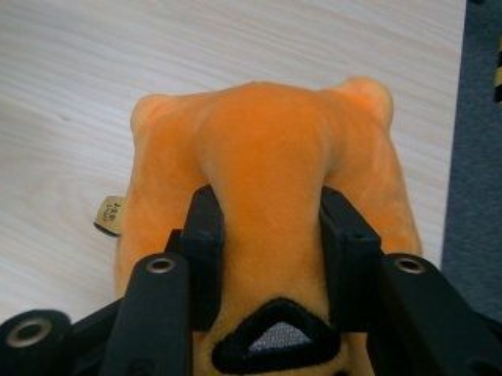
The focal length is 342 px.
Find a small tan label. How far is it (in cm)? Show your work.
Pixel: (110, 215)
Opposite edges: (107, 232), (111, 195)
Size in the image = √((111 - 107)² + (232 - 195)²) = 37 px
True size ≈ 2.1 cm
Depth = focal length · true size / size in the image = 342 · 2.1 / 37 = 19.4 cm
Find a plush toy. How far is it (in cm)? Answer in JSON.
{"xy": [272, 157], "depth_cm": 9.0}
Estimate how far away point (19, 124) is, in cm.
21.7
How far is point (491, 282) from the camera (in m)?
0.77
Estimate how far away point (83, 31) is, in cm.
25.2
